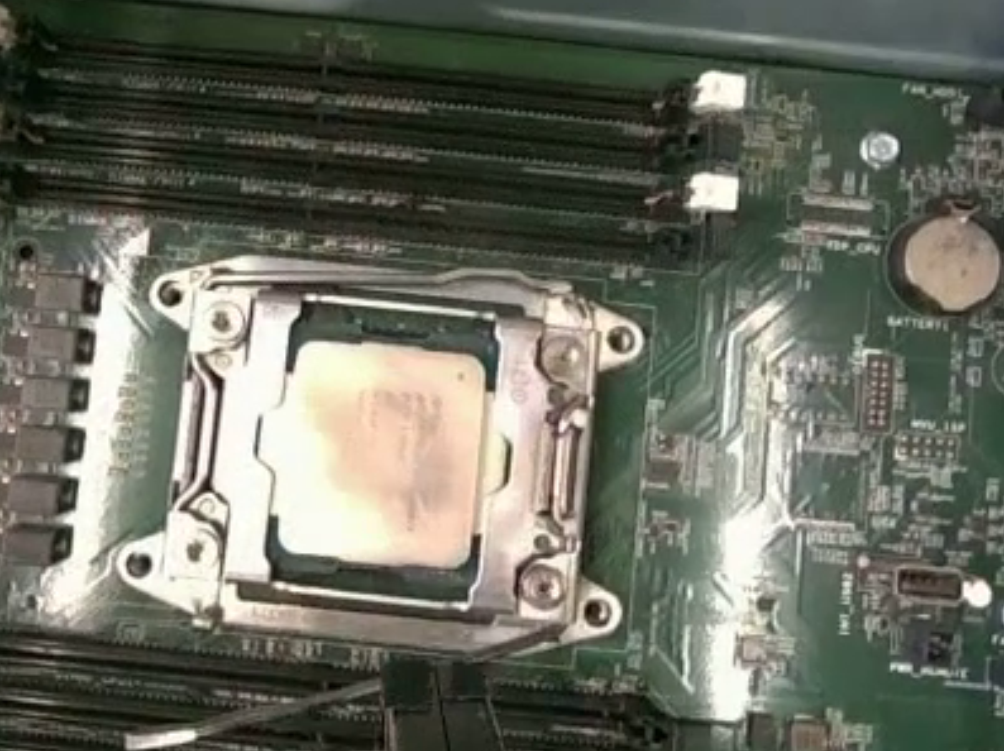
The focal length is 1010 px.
In pixel coordinates, is x of the coin battery near <949, 256> minus x of the thin silver locking lever positive or negative? Answer: Positive.
Someone named the side of the coin battery near <949, 256> that the thin silver locking lever is on and got it right. Which side did they name, left or right? Answer: Left.
